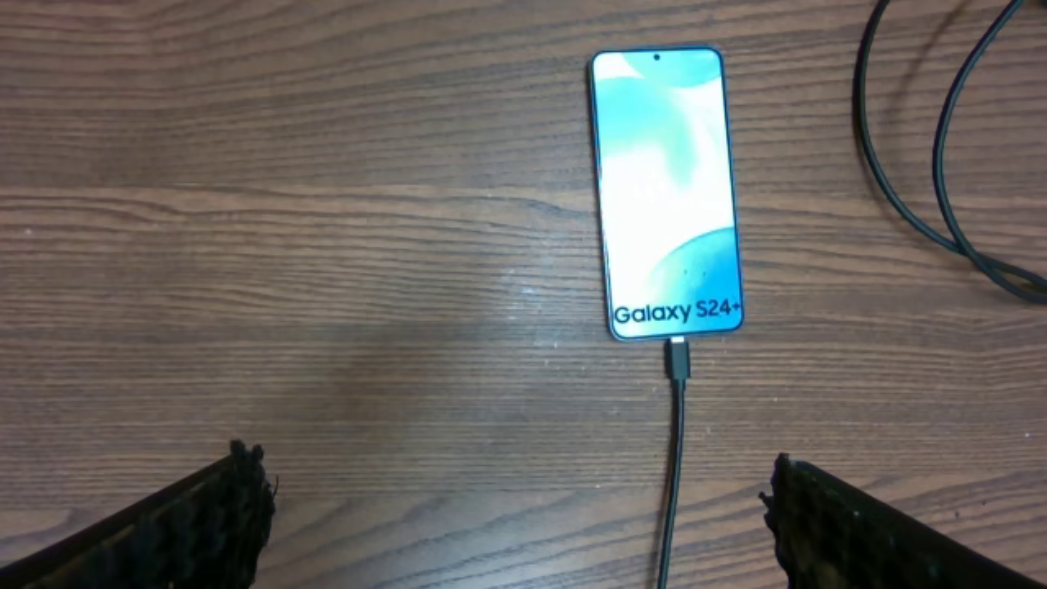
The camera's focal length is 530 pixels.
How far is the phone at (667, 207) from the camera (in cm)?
28.9
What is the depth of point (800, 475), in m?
0.09
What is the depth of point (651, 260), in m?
0.29
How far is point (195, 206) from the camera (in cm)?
27.5
